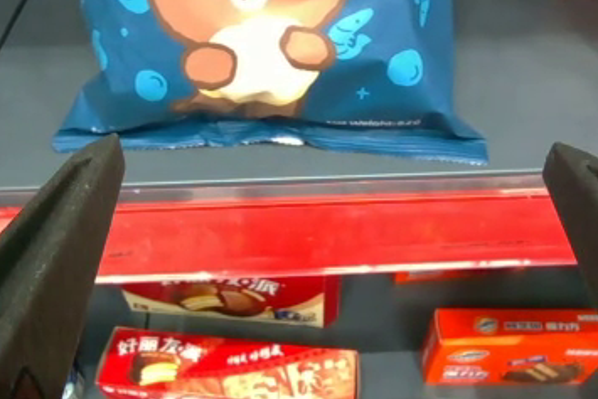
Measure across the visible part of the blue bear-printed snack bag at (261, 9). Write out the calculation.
True span ≈ 16.7 cm
Endpoints: (82, 4), (449, 16)
Span in the image = √((449 − 82)² + (16 − 4)²) = 367 px
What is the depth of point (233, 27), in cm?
23.5
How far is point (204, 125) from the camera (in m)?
0.272
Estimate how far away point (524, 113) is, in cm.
29.2
